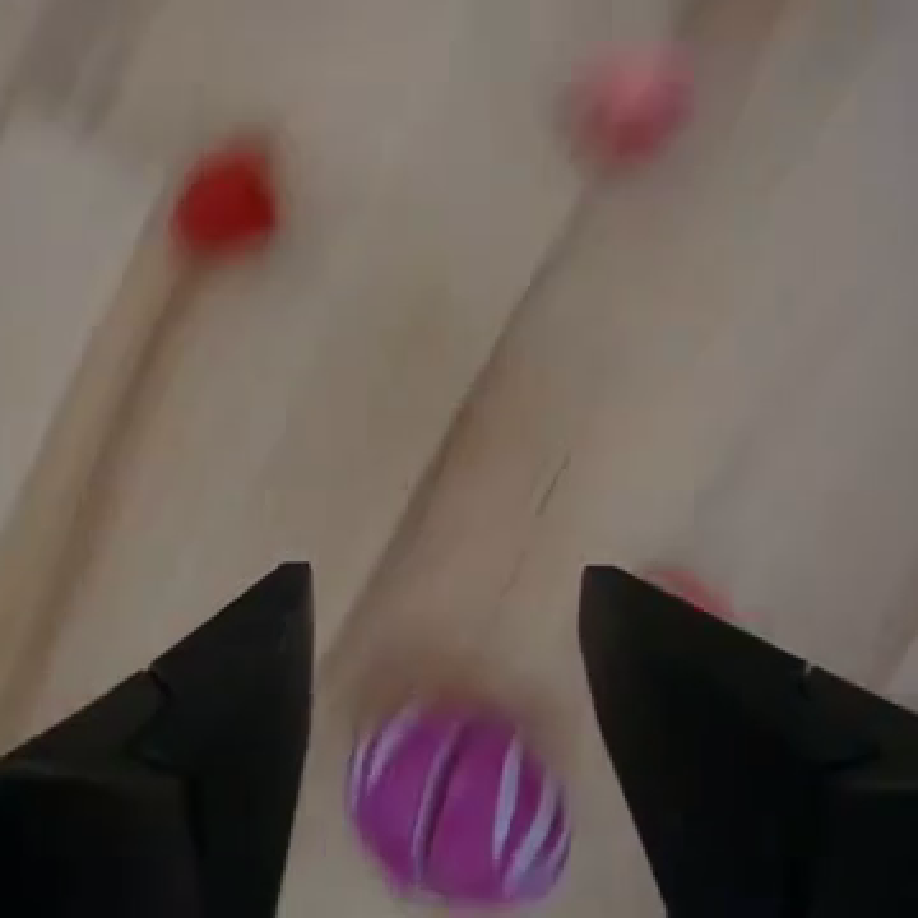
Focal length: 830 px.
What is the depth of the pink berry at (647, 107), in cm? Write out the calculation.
Real size ≈ 2.9 cm
Edge pixels: (575, 107), (689, 107)
Size in the image = 689 − 575 = 114 px
Depth = focal length × real size / size in the image = 830 × 2.9 / 114 = 21.1 cm
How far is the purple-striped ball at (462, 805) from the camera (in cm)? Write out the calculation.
Real size ≈ 5.0 cm
Edge pixels: (350, 805), (562, 805)
Size in the image = 562 − 350 = 212 px
Depth = focal length × real size / size in the image = 830 × 5.0 / 212 = 19.6 cm
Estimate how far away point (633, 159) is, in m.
0.207
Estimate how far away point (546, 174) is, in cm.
20.8
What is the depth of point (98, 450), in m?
0.218
